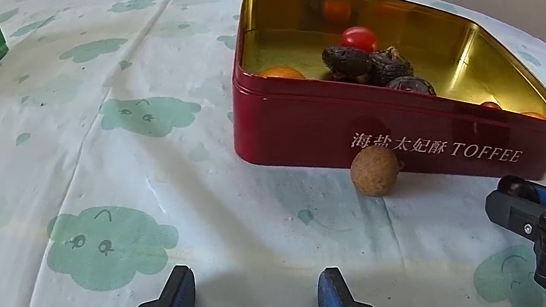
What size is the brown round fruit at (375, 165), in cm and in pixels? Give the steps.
Physical size: about 2.5 cm
Edge pixels: (364, 194), (384, 146)
Size in the image = sqrt((384 - 364)^2 + (194 - 146)^2) = 52 px
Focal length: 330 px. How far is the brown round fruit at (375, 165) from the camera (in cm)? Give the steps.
Depth = focal length * physical size / size in the image = 330 * 2.5 / 52 = 15.9 cm
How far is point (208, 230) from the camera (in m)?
0.14
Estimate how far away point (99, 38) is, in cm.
28.0
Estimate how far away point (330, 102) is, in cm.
14.1
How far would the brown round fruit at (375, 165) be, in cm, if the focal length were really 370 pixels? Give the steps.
Depth = focal length * physical size / size in the image = 370 * 2.5 / 52 = 17.8 cm
